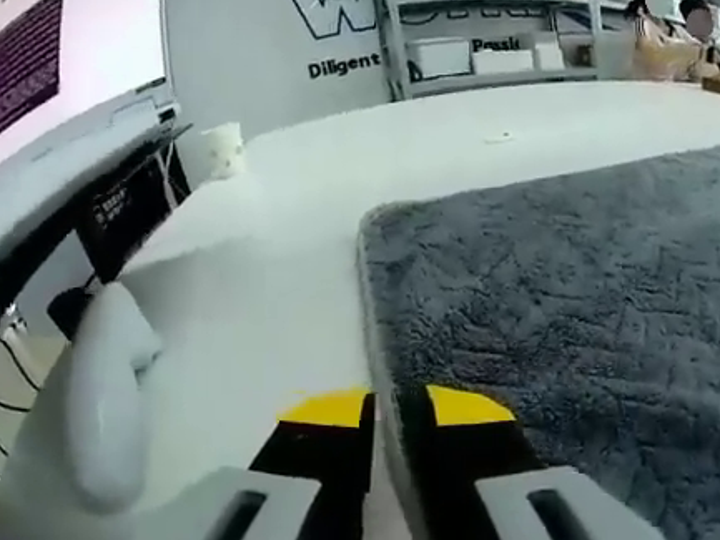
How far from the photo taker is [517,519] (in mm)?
49

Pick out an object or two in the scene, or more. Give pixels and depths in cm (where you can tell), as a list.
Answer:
- dark grey towel [636,284]: 14.0 cm
- white table [270,251]: 27.1 cm
- lit screen [54,52]
- white cup [216,145]: 51.8 cm

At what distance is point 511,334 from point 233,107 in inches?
107.60

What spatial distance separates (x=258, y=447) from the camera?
0.126 metres

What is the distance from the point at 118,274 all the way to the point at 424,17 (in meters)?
2.725

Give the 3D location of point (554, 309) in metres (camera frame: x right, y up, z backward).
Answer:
(0.090, -0.021, -0.146)

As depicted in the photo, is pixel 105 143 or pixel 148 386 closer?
pixel 105 143

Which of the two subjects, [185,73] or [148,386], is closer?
[148,386]

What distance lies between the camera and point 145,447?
0.420ft

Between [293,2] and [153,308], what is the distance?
8.679 feet

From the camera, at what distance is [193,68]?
212.8 cm

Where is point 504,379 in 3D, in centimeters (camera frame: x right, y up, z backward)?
(5.5, -4.4, -12.3)

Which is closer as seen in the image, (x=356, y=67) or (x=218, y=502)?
(x=218, y=502)

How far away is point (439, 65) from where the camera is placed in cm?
199.3

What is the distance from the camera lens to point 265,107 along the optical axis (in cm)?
238.2

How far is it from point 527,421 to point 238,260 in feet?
0.772

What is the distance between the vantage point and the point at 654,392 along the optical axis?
0.301 ft

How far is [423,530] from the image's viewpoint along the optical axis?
86mm
